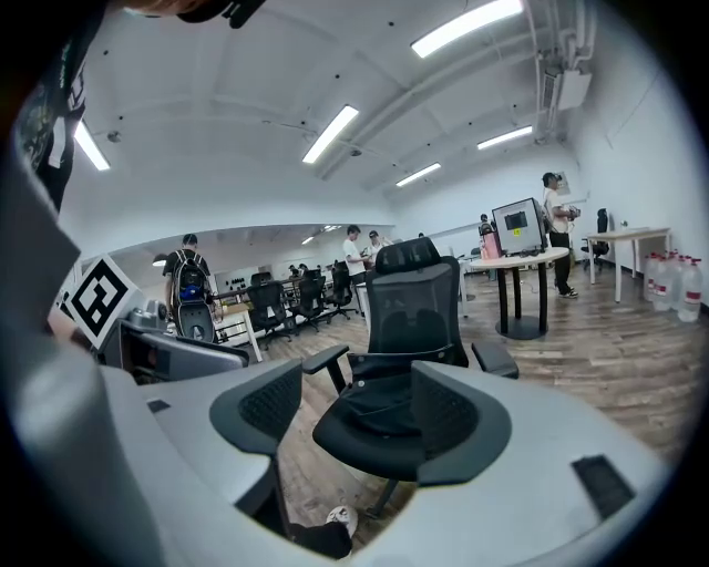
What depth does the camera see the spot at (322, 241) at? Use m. I'd estimate 5.81 meters.
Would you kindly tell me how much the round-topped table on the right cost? I'm sorry, but I can't tell its price from a photo.
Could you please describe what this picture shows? It is a fisheye view of a bright room with a wood-look floor, where several people stand among desks, tables and black office chairs.
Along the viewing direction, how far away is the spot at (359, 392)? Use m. Roughly 0.44 meters.
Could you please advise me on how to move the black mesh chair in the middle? Hold it firmly by the backrest or an armrest and push it slowly, keeping clear of people's feet.
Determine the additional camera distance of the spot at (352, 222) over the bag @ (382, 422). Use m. 4.18 meters.
